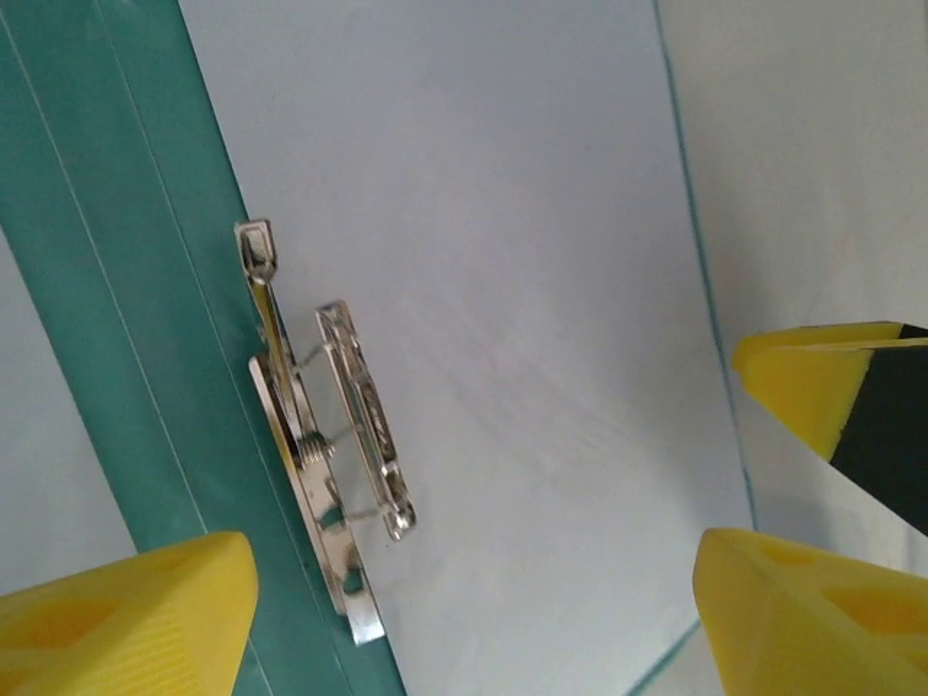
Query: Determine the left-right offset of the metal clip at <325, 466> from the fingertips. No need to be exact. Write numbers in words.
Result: Left: forty-four millimetres
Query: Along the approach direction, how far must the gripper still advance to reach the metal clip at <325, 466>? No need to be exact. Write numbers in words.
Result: Sixty-eight millimetres
